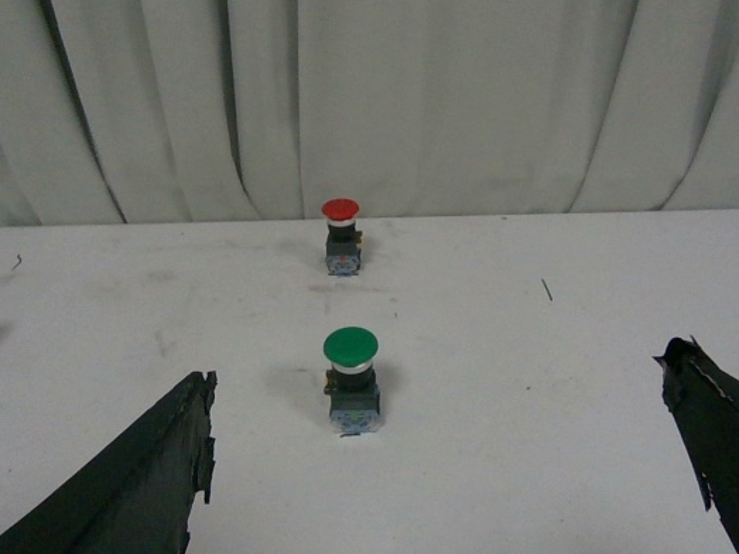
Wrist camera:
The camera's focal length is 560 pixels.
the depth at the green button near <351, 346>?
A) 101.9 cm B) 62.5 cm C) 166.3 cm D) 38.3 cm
D)
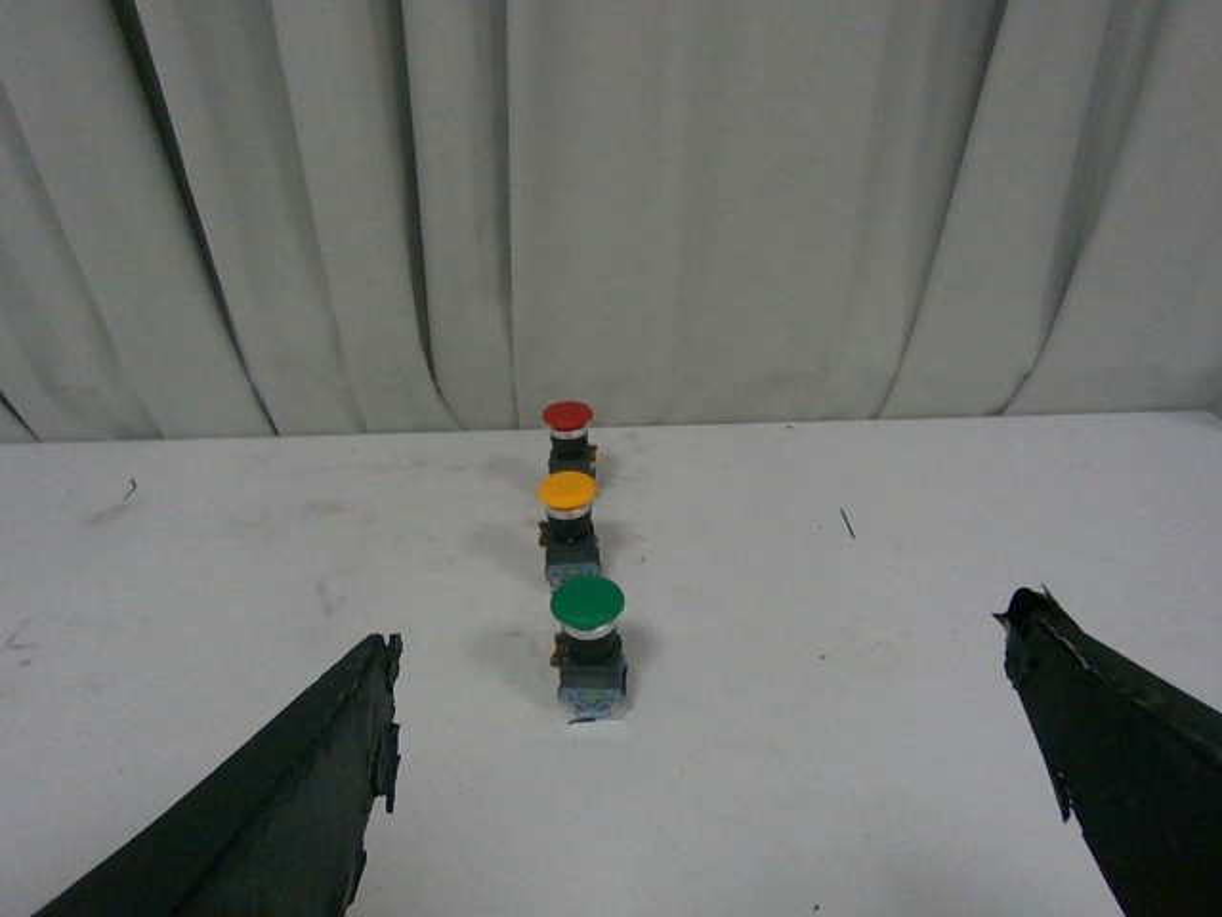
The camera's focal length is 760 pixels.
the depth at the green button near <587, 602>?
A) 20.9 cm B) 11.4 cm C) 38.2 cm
C)
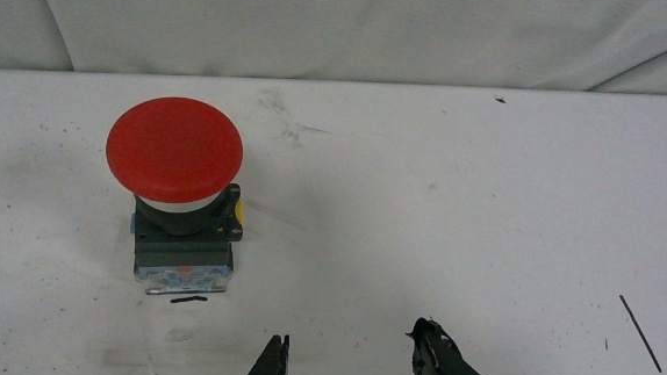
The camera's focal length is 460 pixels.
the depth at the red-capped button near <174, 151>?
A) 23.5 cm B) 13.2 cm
B)
